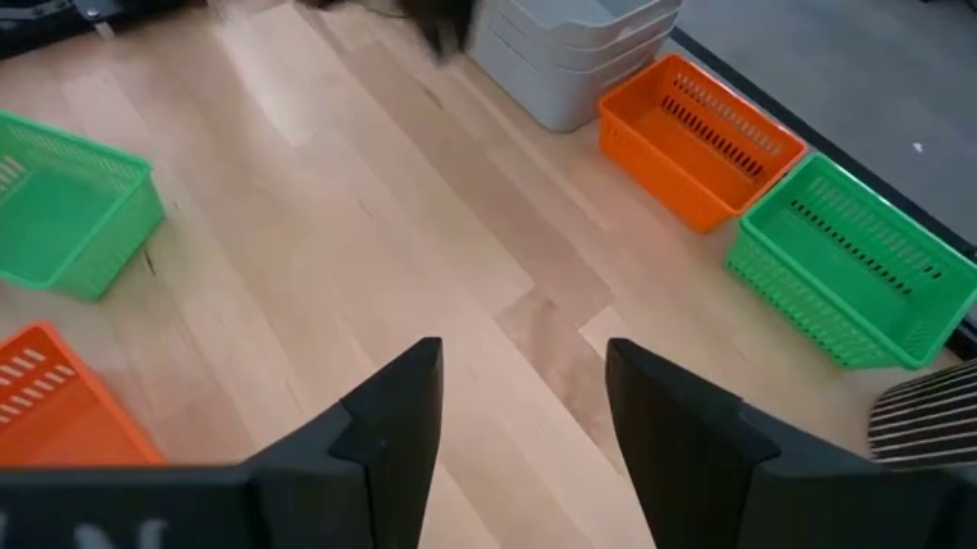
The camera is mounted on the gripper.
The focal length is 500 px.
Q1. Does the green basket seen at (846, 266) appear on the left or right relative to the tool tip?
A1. right

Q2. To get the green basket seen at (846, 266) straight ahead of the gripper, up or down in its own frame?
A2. down

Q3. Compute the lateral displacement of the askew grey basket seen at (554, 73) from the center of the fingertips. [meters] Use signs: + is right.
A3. 0.047

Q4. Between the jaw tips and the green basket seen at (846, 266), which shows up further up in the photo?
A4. the green basket seen at (846, 266)

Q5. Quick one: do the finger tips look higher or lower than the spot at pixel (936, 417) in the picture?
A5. higher

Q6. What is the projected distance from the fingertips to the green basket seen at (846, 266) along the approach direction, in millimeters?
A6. 302

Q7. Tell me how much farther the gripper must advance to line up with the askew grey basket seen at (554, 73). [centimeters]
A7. 36.9

